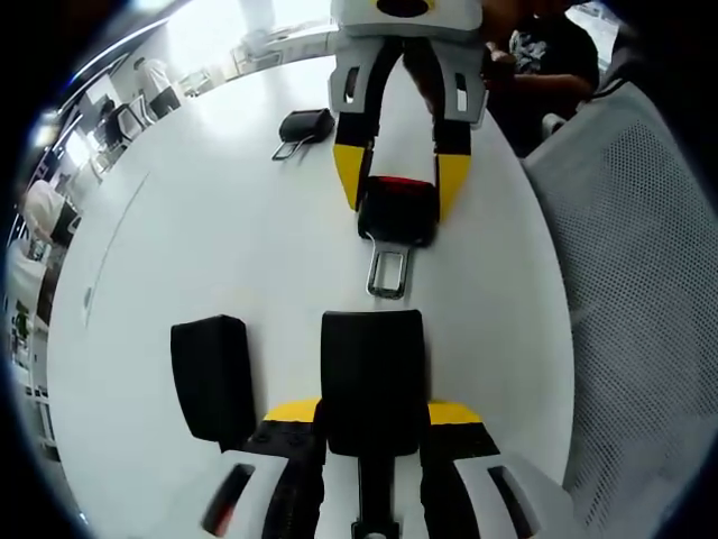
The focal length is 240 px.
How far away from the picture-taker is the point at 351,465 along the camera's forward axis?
4.33 inches

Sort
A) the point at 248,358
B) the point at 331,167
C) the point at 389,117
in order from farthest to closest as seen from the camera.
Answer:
the point at 389,117, the point at 331,167, the point at 248,358

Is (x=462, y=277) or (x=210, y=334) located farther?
(x=462, y=277)

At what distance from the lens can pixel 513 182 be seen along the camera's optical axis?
186 mm

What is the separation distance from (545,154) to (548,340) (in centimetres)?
18.7

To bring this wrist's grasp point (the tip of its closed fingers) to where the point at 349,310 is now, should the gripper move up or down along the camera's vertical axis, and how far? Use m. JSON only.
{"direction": "up", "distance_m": 0.044}

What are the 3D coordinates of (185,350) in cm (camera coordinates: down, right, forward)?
(3.9, -11.1, 10.9)

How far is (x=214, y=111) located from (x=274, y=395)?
1.613 ft

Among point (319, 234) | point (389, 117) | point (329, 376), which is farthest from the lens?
point (389, 117)

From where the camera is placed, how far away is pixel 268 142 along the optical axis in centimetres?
21.7

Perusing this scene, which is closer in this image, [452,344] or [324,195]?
[452,344]

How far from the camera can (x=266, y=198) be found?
0.599 feet

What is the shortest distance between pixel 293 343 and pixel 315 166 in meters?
0.155

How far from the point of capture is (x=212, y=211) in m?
0.182

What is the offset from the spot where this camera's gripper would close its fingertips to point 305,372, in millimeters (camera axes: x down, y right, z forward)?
(-8, -42, 16)

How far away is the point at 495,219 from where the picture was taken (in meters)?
0.169

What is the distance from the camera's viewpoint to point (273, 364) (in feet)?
0.438

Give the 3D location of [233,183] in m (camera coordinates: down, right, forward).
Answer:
(-0.103, -0.136, 0.194)

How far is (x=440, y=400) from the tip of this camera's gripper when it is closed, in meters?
0.039

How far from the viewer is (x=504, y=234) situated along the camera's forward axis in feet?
0.537

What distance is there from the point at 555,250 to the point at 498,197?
7.5 cm

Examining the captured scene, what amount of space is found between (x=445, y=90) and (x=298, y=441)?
18.5 cm

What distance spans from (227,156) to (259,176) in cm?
8.3

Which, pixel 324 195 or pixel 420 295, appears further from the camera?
pixel 324 195

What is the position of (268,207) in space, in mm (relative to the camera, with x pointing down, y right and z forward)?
(-66, -84, 179)

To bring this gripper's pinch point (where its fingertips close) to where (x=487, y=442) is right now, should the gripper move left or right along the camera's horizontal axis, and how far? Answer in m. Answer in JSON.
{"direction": "right", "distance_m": 0.037}

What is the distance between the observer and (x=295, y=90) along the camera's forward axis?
0.278 meters
